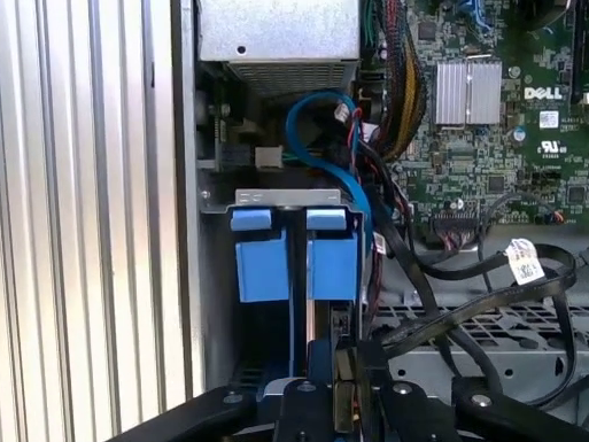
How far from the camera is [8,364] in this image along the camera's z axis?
1.231 ft

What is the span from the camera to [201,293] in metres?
0.190

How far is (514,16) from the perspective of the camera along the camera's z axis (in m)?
0.301

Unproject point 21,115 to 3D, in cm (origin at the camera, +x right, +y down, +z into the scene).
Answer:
(-20.9, -8.1, 35.0)

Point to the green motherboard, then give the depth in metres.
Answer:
[536, 111], 0.309 metres

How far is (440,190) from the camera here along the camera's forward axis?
1.048 ft

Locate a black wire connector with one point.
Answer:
[342,366]

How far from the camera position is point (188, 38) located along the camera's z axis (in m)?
0.172

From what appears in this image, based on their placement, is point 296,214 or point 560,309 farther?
point 560,309

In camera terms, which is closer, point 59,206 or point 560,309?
point 560,309

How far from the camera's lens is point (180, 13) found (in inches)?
6.75

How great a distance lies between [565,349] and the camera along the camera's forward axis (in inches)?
9.87

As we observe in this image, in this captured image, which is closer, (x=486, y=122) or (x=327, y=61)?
(x=327, y=61)

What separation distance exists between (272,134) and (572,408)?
0.733 feet

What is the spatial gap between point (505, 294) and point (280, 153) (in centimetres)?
13.0

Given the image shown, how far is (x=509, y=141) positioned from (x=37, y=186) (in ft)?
1.163

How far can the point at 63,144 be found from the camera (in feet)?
1.153

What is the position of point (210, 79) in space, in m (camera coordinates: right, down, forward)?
(-0.036, -0.061, 0.196)

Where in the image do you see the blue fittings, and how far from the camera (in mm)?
[333, 268], 193 mm

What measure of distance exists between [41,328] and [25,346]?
0.068 feet
